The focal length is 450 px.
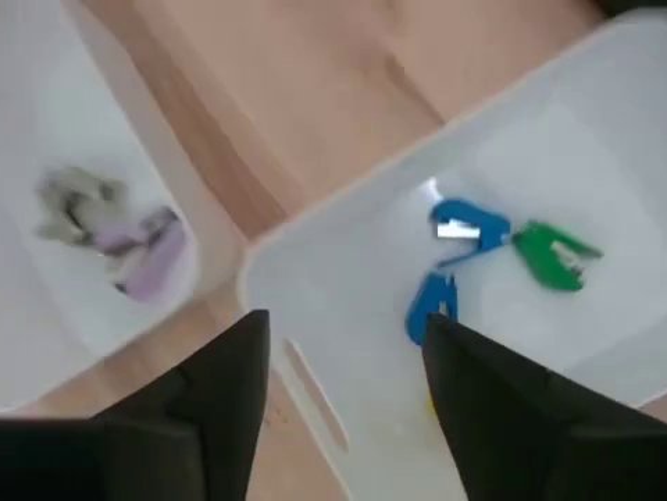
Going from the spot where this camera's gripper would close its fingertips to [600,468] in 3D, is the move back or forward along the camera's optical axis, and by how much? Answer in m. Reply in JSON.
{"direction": "back", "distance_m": 0.057}

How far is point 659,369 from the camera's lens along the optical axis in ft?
0.67

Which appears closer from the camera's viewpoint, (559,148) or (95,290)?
(559,148)

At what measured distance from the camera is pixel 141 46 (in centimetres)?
27.6

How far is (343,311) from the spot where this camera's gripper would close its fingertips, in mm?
149

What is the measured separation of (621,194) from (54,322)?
338 millimetres

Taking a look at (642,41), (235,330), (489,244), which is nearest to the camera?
(235,330)

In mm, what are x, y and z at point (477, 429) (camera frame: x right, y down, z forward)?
(25, 31, 80)

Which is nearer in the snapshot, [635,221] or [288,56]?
[635,221]

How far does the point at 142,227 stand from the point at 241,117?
0.295 ft

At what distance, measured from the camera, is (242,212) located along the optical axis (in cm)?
26.9

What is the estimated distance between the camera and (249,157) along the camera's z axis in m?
0.27

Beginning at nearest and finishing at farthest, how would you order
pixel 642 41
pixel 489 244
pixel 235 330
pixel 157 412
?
pixel 157 412
pixel 235 330
pixel 642 41
pixel 489 244

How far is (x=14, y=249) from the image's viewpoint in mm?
284

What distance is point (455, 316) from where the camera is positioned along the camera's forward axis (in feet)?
0.78

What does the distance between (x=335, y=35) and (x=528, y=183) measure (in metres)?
0.14

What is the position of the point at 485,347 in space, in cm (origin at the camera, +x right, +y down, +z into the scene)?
(2.8, 1.8, 8.5)

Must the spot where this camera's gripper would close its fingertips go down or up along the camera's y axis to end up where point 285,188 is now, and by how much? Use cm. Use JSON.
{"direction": "up", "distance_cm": 5.6}

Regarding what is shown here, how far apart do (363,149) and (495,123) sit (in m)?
0.07

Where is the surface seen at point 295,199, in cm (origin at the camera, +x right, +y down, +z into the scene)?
(-2.3, -3.0, 26.5)

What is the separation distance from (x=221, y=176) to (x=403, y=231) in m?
0.11

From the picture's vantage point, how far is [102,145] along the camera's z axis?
276 millimetres

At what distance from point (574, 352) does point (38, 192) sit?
0.33 m

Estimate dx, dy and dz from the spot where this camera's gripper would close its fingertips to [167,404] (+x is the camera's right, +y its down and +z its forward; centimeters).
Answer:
(-2.7, 0.2, -4.8)

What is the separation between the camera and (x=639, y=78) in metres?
0.19

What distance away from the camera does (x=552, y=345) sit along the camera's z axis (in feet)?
0.80

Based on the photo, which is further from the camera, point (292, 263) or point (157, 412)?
point (292, 263)
